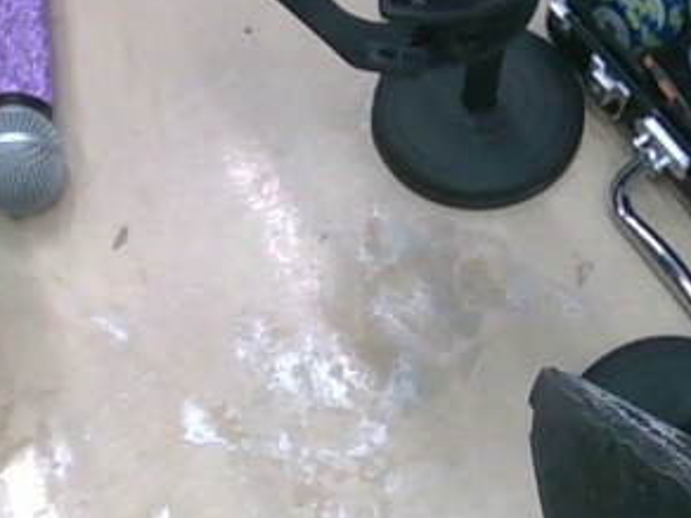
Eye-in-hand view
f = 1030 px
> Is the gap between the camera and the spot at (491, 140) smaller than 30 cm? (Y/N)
N.
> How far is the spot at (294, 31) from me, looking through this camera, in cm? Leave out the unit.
58.7
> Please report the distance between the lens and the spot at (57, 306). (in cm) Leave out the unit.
52.9
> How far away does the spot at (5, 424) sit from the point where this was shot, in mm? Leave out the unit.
506
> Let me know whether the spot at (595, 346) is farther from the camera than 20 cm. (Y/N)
Y.
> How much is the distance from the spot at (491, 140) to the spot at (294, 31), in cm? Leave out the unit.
13.3
